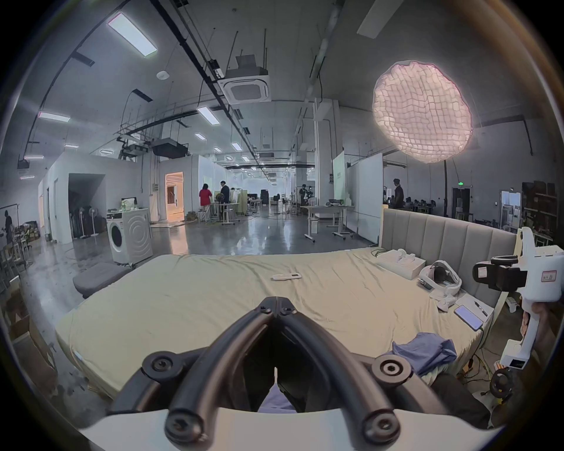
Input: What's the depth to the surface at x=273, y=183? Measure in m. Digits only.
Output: 7.45
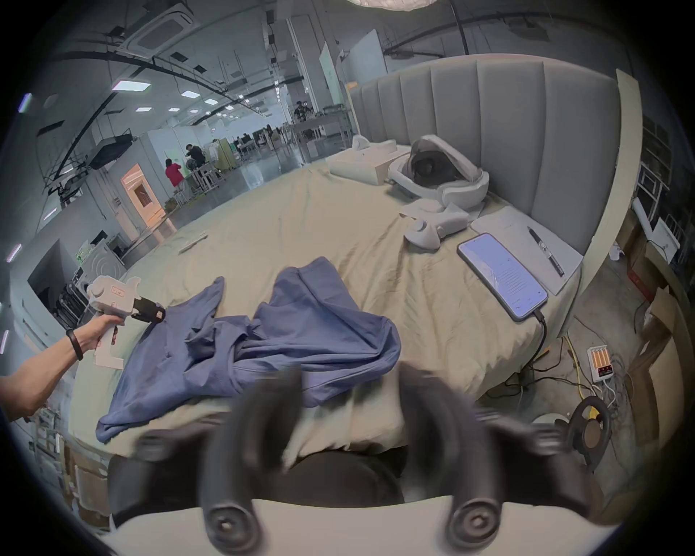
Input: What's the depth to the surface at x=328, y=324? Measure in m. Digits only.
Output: 0.26
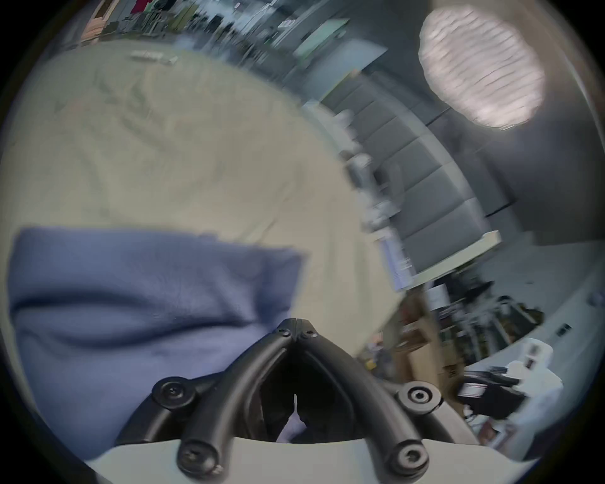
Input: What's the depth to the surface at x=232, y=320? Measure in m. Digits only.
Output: 0.12
